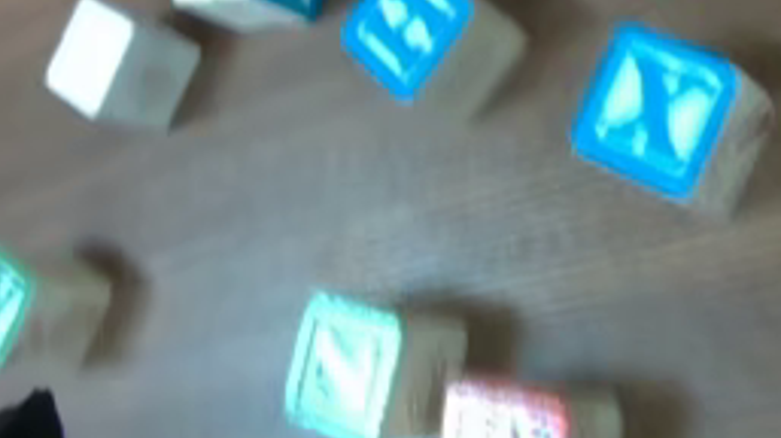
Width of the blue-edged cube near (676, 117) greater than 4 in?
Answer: No
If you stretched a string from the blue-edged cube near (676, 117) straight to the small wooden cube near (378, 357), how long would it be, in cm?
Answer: Approx. 8.9 cm
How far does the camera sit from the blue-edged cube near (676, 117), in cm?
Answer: Approx. 20.6 cm
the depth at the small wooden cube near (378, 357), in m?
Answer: Approx. 0.229 m
